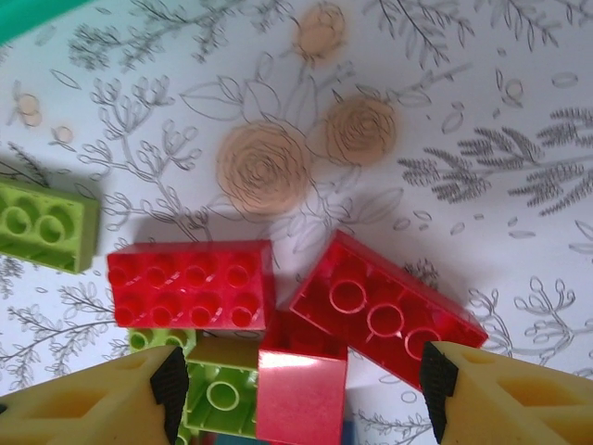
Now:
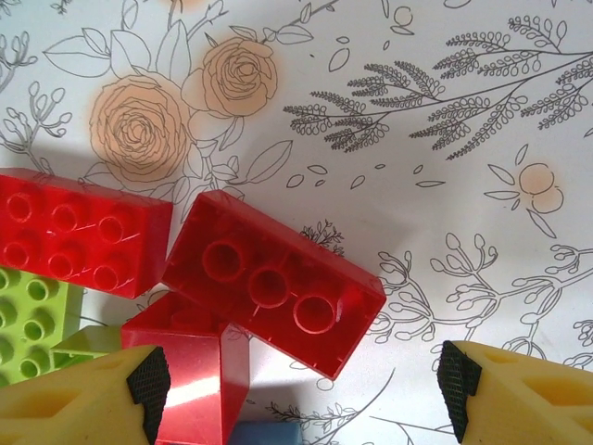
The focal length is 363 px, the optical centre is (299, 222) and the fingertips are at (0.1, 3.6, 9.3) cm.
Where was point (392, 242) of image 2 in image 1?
[482, 281]
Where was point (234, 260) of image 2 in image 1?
[358, 295]
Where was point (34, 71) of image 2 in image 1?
[170, 111]
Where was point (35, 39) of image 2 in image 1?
[174, 83]
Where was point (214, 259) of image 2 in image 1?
[340, 294]
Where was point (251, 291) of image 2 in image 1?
[370, 322]
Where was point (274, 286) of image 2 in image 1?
[389, 319]
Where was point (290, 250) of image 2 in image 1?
[406, 290]
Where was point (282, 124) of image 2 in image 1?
[394, 174]
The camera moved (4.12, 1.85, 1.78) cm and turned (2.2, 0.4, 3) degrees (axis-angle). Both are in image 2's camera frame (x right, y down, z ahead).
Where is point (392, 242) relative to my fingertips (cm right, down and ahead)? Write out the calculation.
Match in image 1: (482, 281)
Lens distortion: small
Corrected for the turn = (482, 281) rotated by (-2.2, -0.4, -3) degrees = (483, 286)
Parallax in x = 483 − 392 = 91 px
Pixels from centre = 483 − 299 = 184 px
Depth = (focal length × move right − pixels from centre × move ahead) ÷ parallax = (363 × 4.12 − 184 × 1.78) ÷ 91 = (1495.56 − 327.52) ÷ 91 = 1168.04 ÷ 91 = 12.8 cm
Right of the camera = (x − centre x) × depth ÷ focal length = (392 − 299) × 12.8 ÷ 363 = 3.3 cm
Down from the camera = (y − centre y) × depth ÷ focal length = (242 − 222) × 12.8 ÷ 363 = 0.7 cm
Offset = (right, down, depth) − fingertips = (3.3, 0.7, 12.8) − (0.1, 3.6, 9.3) = (3.2, -2.9, 3.5) cm
Between the fingers? no
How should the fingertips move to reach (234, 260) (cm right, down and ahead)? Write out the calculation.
Match in image 1: (358, 295)
Lens distortion: small
Corrected for the turn = (358, 295) rotated by (-2.2, -0.4, -3) degrees = (360, 306)
Parallax in x = 360 − 234 = 126 px
Pixels from centre = 360 − 299 = 61 px
Depth = (focal length × move right − pixels from centre × move ahead) ÷ parallax = (363 × 4.12 − 61 × 1.78) ÷ 126 = (1495.56 − 108.58) ÷ 126 = 1386.98 ÷ 126 = 11.0 cm
Right of the camera = (x − centre x) × depth ÷ focal length = (234 − 299) × 11.0 ÷ 363 = -2.0 cm
Down from the camera = (y − centre y) × depth ÷ focal length = (260 − 222) × 11.0 ÷ 363 = 1.2 cm
Offset = (right, down, depth) − fingertips = (-2.0, 1.2, 11.0) − (0.1, 3.6, 9.3) = (-2.1, -2.4, 1.7) cm
Between the fingers? no
